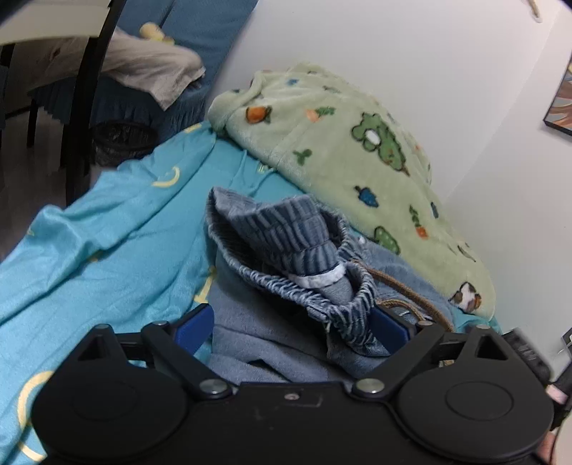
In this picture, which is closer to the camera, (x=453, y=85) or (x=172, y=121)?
(x=172, y=121)

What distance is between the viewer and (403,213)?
0.556 m

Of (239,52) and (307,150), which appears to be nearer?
(307,150)

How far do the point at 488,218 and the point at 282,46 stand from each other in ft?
3.610

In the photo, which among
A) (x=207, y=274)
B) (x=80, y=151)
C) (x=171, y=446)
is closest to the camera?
(x=171, y=446)

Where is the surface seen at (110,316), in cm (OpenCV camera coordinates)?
(-14.2, 5.5, 16.7)

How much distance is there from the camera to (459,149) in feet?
3.390

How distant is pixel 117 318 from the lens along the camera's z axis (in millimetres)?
170

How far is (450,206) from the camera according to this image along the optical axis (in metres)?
1.148

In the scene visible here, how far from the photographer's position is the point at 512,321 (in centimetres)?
60.9

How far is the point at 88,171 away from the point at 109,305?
25.14 inches

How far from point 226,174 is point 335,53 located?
2.737 feet

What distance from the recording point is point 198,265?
245mm

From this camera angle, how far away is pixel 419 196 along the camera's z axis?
614 mm

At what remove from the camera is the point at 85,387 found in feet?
0.152

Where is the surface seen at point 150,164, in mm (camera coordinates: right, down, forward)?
(-222, -127, 361)

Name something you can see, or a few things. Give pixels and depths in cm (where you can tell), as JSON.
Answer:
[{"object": "teal bedsheet", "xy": [107, 233], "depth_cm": 21.6}, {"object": "blue sofa", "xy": [200, 32], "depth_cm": 75.0}, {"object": "light green fleece blanket", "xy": [340, 142], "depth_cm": 54.6}, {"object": "brown drawstring", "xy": [410, 297]}, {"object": "dark table leg", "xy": [82, 100]}]

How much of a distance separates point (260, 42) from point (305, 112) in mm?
636
